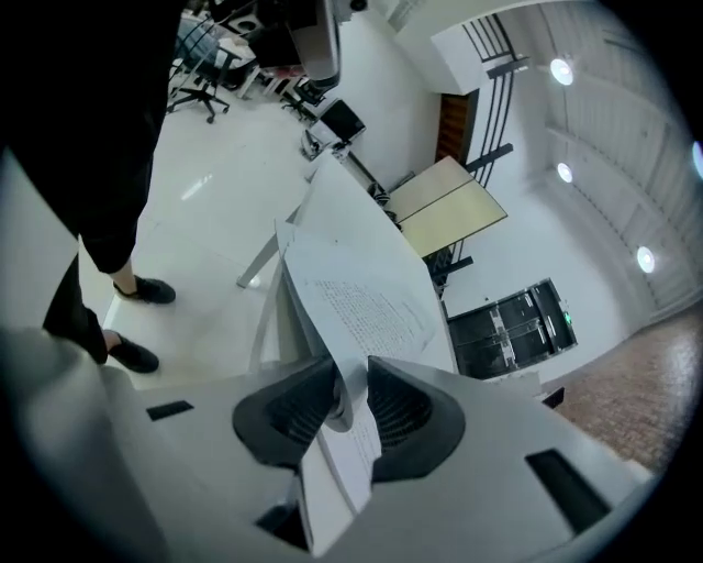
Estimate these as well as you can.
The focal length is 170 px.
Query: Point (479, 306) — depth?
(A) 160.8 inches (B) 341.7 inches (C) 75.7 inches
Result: A
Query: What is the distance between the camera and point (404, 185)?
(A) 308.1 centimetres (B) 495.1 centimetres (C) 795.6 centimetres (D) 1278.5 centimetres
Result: A
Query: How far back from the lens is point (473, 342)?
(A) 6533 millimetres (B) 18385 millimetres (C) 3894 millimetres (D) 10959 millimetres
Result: C
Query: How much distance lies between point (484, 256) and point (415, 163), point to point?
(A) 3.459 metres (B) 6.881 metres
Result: A
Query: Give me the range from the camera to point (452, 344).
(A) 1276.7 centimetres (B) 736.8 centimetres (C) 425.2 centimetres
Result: C
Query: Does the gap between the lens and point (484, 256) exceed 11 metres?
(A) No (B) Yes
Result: A
